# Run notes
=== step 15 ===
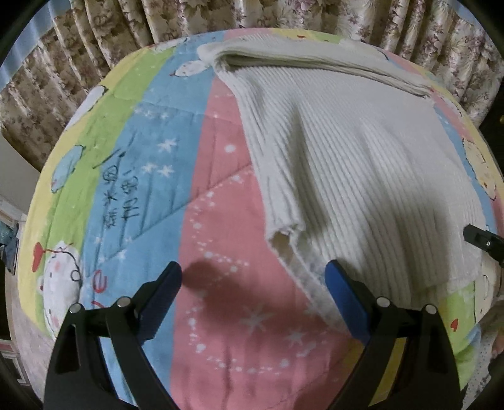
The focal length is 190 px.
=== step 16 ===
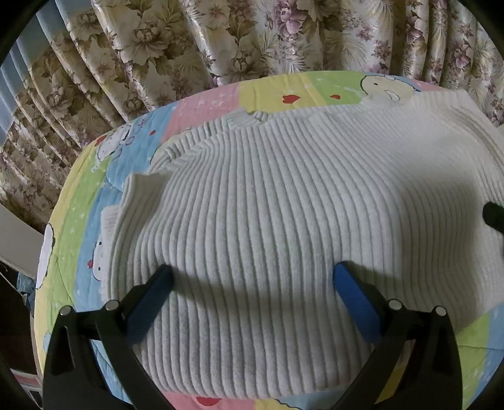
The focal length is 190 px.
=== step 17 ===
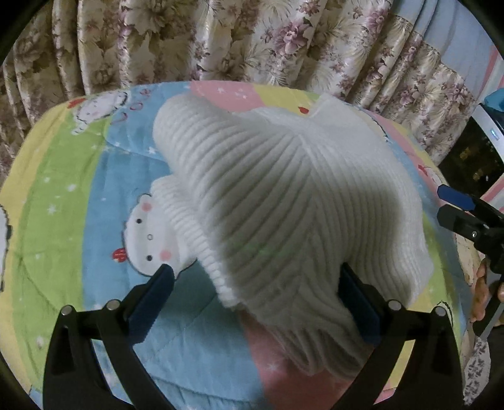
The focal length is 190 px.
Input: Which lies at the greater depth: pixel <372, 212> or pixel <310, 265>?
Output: pixel <372, 212>
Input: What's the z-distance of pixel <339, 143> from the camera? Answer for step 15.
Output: 15.2 cm
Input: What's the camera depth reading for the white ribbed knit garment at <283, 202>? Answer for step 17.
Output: 8.2 cm
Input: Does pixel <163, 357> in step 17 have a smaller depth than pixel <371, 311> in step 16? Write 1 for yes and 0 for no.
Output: 0
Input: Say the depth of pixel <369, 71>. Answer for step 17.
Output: 48.3 cm
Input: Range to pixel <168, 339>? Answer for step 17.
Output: 9.4 cm
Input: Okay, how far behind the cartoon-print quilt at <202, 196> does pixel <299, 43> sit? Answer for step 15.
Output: 13.9 cm
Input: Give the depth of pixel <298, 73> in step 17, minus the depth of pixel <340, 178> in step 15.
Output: 32.3 cm
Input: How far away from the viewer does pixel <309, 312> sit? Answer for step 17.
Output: 7.8 cm
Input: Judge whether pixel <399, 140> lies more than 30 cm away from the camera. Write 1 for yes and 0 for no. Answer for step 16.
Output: 0
